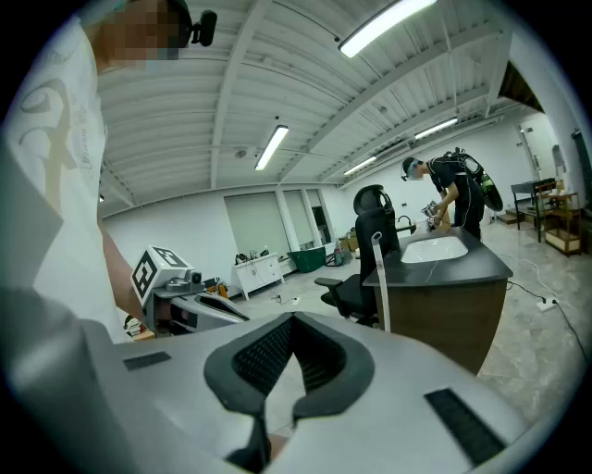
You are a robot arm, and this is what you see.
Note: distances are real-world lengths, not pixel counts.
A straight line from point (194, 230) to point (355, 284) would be 11 ft long.
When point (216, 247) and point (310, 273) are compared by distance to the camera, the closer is point (216, 247).
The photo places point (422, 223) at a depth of 10 ft.
